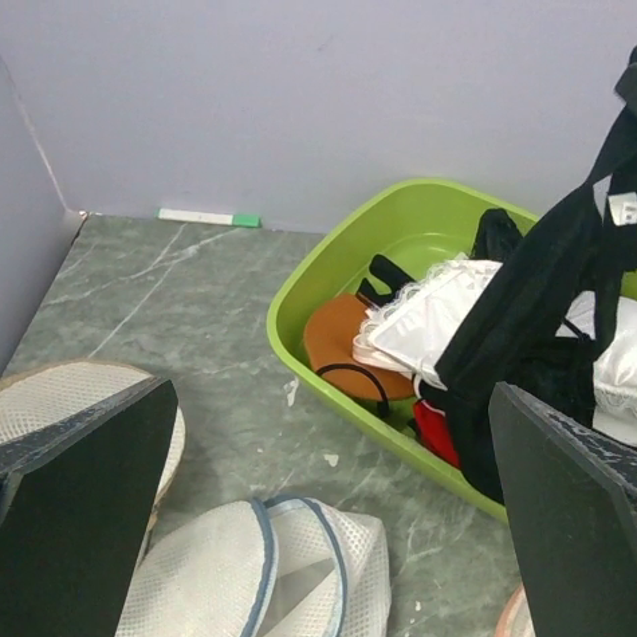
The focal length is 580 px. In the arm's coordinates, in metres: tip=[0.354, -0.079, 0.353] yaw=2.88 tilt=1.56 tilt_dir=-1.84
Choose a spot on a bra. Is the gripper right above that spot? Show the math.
Bra: at (539, 302)
Where the gripper would land: (336, 618)
Error right in the image ≈ 0.106 m
Error up in the image ≈ 0.123 m
Image right, in the arm's axes = (cos(yaw), sin(yaw)) = (cos(2.88), sin(2.88)) = (-0.966, 0.259)
Image up, in the arm's axes = (-sin(yaw), cos(yaw)) = (-0.259, -0.966)
Move = error right × image right + error up × image up = 0.106 × (-0.966, 0.259) + 0.123 × (-0.259, -0.966) = (-0.134, -0.091) m
Target = tip + move = (0.354, -0.079) + (-0.134, -0.091) = (0.220, -0.170) m
Distance to move = √((-0.134)² + (-0.091)²) = 0.162 m
Lined up (within 0.02 m)? 0.162 ≥ 0.02, so no
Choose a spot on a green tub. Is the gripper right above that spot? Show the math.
Green tub: at (315, 287)
Where the gripper would land: (336, 618)
Error right in the image ≈ -0.027 m
Error up in the image ≈ 0.289 m
Image right, in the arm's axes = (cos(yaw), sin(yaw)) = (cos(2.88), sin(2.88)) = (-0.966, 0.259)
Image up, in the arm's axes = (-sin(yaw), cos(yaw)) = (-0.259, -0.966)
Move = error right × image right + error up × image up = -0.027 × (-0.966, 0.259) + 0.289 × (-0.259, -0.966) = (-0.049, -0.286) m
Target = tip + move = (0.354, -0.079) + (-0.049, -0.286) = (0.305, -0.365) m
Distance to move = √((-0.049)² + (-0.286)²) = 0.290 m
Lined up (within 0.02 m)? 0.290 ≥ 0.02, so no
